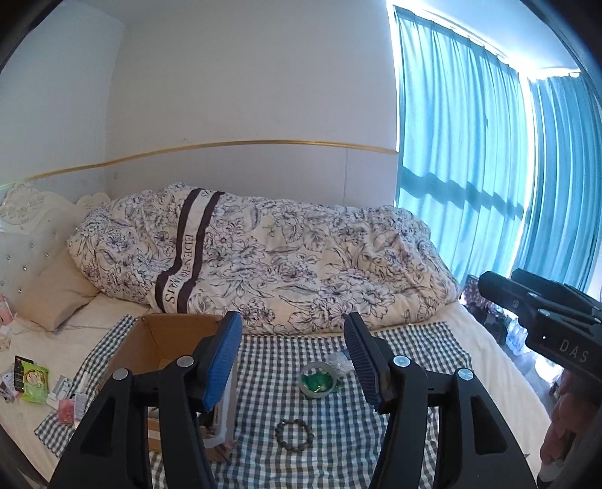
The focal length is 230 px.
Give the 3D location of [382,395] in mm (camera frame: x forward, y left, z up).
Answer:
(72, -35, -52)

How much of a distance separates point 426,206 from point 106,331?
187.0 centimetres

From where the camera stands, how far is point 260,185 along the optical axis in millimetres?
1303

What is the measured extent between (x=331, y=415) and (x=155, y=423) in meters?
0.337

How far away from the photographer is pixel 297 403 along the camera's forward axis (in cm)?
42.4

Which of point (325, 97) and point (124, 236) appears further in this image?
point (325, 97)

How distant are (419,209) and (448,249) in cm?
43.7

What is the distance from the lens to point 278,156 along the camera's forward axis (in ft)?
4.078

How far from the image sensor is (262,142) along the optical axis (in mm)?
1214

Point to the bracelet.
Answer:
[294,435]

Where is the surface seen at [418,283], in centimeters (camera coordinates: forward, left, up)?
(65.4, -40.2, -7.9)

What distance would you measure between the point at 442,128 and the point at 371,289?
1356 millimetres

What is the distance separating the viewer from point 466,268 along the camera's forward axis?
1533 millimetres

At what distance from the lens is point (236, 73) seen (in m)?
1.052

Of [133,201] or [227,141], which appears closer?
[133,201]

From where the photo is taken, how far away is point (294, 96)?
1.113 m

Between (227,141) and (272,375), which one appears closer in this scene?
(272,375)

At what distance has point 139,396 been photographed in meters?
0.068
